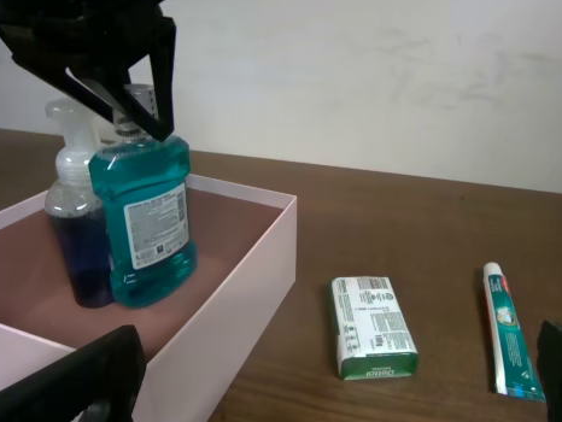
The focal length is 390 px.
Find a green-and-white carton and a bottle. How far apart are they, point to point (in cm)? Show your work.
Green-and-white carton: at (375, 344), depth ≈ 28.2 cm
Bottle: at (139, 168), depth ≈ 27.5 cm
Difference in the image plane ≈ 21.0 cm
Depth difference = 28.2 − 27.5 = 0.7 cm
Straight-line distance = √(difference in the image plane² + depth difference²) = √(21.0² + 0.7²) = 21.0 cm
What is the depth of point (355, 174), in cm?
61.6
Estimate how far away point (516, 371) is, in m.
0.286
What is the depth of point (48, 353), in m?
0.188
